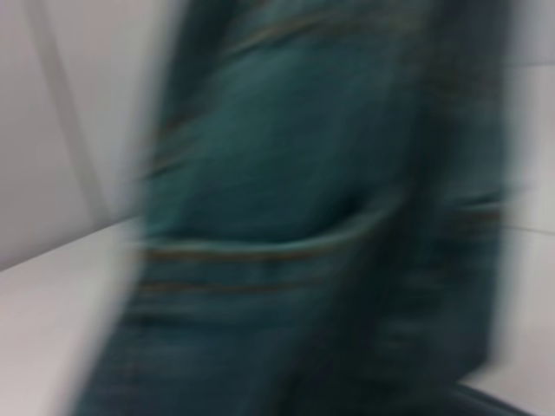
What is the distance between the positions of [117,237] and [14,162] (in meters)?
0.134

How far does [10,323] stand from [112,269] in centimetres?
10.0

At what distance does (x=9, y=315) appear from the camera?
47.5cm

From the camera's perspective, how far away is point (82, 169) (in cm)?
62.0

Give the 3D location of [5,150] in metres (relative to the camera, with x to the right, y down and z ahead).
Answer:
(-0.295, -0.063, 0.564)

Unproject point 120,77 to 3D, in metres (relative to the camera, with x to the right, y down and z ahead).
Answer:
(-0.188, -0.152, 0.612)

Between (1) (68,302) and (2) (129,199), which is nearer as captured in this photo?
(1) (68,302)

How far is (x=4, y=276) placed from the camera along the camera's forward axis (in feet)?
1.856

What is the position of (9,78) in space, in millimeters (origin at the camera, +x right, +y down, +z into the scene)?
(-281, -134, 544)

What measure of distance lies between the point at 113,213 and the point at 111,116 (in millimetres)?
122

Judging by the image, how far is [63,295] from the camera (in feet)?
1.596

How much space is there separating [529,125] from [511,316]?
1.348 ft

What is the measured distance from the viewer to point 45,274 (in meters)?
0.547

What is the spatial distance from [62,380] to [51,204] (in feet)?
1.002

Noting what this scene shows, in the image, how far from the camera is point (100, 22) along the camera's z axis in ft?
1.900

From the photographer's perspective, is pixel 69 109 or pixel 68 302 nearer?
pixel 68 302

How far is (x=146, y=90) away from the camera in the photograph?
63.6cm

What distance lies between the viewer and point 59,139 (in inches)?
23.38

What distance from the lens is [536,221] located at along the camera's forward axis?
0.418 metres

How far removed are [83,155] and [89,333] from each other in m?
0.272
